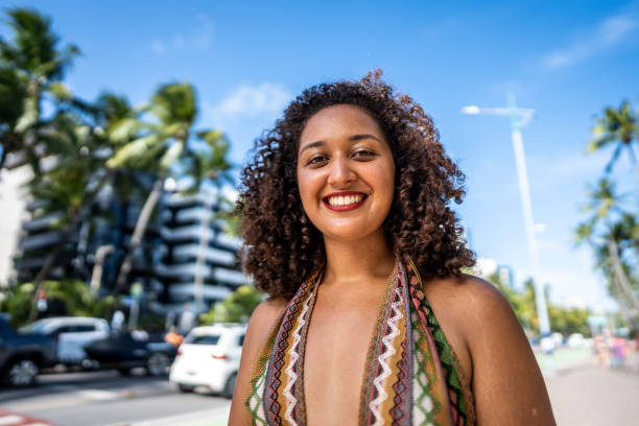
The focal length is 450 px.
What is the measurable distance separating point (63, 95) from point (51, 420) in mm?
17604

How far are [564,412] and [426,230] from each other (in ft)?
25.3

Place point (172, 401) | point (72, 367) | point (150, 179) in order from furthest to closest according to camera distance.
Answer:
point (150, 179) → point (72, 367) → point (172, 401)

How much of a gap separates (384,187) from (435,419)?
68 cm

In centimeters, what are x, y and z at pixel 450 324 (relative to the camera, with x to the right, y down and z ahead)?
(36, 31, 124)

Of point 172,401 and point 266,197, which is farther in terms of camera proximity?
point 172,401

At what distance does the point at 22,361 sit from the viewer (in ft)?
36.1

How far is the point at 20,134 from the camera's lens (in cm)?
1828

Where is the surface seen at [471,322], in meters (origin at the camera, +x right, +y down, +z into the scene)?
(0.41, 0.30, 1.21)

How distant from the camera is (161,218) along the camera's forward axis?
1984 inches

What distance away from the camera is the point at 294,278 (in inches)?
68.4

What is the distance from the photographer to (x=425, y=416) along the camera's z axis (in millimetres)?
1108

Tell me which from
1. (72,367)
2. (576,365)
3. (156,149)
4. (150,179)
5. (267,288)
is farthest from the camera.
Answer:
(150,179)

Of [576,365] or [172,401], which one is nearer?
[172,401]

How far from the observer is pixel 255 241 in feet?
6.25

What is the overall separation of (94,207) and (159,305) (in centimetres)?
2603

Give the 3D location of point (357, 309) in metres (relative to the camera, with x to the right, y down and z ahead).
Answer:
(0.12, 0.31, 1.44)

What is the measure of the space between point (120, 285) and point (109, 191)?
23.9 meters

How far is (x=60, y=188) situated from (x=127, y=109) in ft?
19.3

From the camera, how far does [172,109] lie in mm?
24953

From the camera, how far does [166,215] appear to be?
190 feet

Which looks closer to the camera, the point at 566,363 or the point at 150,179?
the point at 566,363

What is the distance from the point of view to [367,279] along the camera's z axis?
1521 mm
